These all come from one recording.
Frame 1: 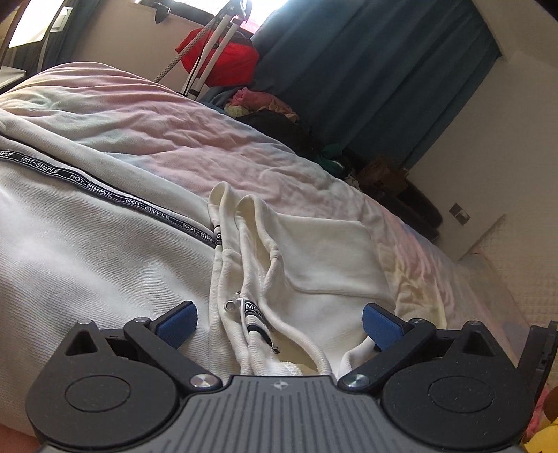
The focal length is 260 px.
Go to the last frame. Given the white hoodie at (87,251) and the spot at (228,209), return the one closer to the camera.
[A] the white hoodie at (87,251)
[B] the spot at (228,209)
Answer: [A]
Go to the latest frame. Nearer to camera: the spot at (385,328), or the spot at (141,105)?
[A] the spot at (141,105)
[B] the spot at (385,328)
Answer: [B]
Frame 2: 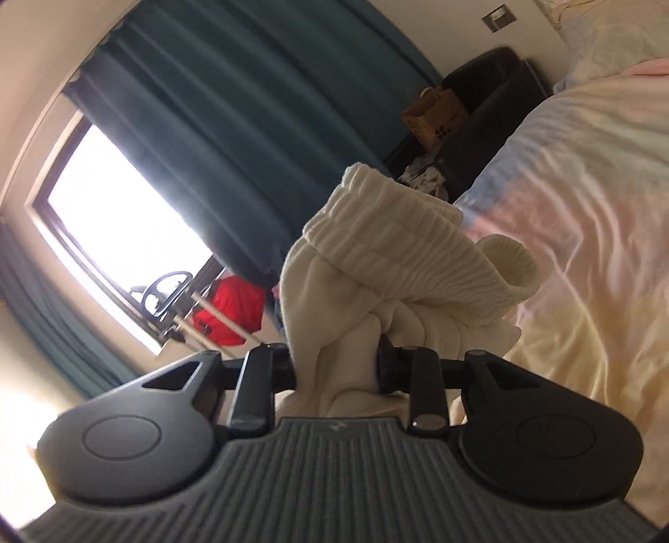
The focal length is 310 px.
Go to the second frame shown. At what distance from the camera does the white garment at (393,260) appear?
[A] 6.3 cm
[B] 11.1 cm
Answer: [B]
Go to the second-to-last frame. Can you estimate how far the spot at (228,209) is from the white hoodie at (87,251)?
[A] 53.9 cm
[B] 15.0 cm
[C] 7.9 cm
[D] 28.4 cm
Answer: [B]
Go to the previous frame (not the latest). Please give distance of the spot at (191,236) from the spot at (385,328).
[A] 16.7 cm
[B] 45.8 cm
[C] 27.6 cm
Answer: [A]
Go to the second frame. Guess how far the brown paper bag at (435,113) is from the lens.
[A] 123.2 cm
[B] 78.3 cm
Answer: [A]
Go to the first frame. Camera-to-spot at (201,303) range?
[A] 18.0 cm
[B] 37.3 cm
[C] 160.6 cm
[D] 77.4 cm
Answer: [A]
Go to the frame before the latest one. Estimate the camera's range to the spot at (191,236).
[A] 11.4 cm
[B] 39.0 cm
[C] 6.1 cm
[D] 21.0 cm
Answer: [D]
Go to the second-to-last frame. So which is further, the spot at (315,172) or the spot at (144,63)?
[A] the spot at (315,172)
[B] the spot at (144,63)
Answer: [B]
